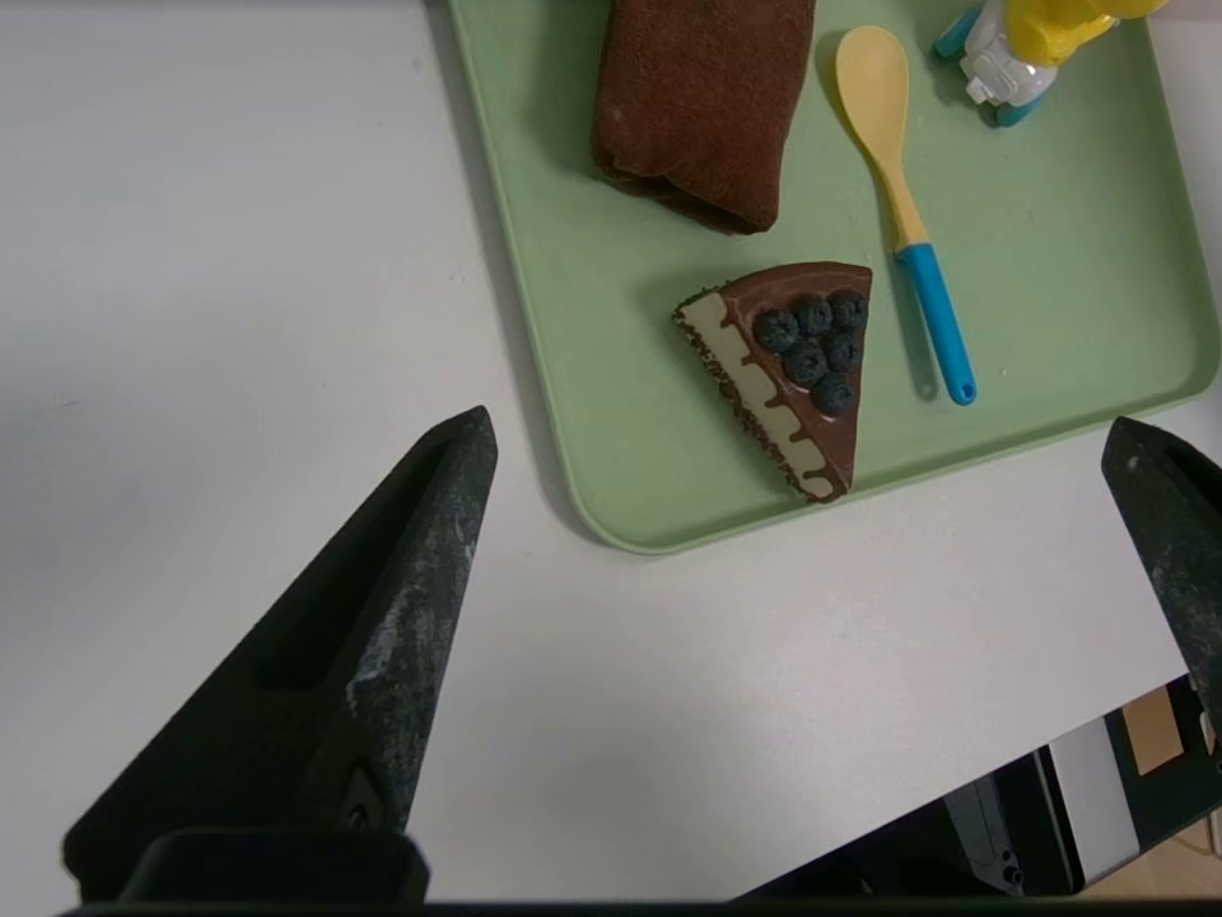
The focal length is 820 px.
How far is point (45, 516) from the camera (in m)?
0.247
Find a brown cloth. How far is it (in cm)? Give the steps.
Position in the image: (703, 68)
Edge pixels: (599, 81), (790, 119)
Span in the image = sqrt((790 - 599)**2 + (119 - 81)**2) = 195 px
Real span ~ 7.5 cm
Depth = focal length * real span / span in the image = 820 * 7.5 / 195 = 31.5 cm
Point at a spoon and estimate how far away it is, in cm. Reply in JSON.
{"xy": [872, 68], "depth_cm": 37.9}
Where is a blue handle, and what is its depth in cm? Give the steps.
Position in the image: (918, 259)
Edge pixels: (912, 245), (972, 402)
Span in the image = sqrt((972 - 912)**2 + (402 - 245)**2) = 168 px
Real span ~ 7.6 cm
Depth = focal length * real span / span in the image = 820 * 7.6 / 168 = 37.1 cm
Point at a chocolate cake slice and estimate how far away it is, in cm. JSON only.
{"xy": [770, 326], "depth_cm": 29.6}
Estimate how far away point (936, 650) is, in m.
0.374
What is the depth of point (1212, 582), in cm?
9.5
